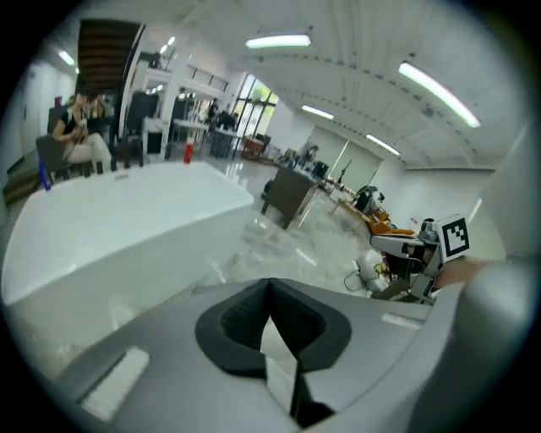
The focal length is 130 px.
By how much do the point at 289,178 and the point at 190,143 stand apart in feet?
3.64

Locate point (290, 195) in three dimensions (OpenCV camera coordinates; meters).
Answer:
(0.256, -0.252, 1.585)

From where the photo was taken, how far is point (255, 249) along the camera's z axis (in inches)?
50.02

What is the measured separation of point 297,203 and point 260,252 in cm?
75.2

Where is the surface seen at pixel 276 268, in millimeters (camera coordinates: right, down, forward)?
(66, 514, 1185)

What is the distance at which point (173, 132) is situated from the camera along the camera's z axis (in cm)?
215.9

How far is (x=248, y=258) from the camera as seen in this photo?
1157 millimetres

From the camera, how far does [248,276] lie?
1.01m

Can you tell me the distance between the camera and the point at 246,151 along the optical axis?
426.3 cm

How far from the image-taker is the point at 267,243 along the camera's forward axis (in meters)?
1.40

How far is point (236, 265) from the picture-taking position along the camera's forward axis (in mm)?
1041

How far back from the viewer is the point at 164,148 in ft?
6.01
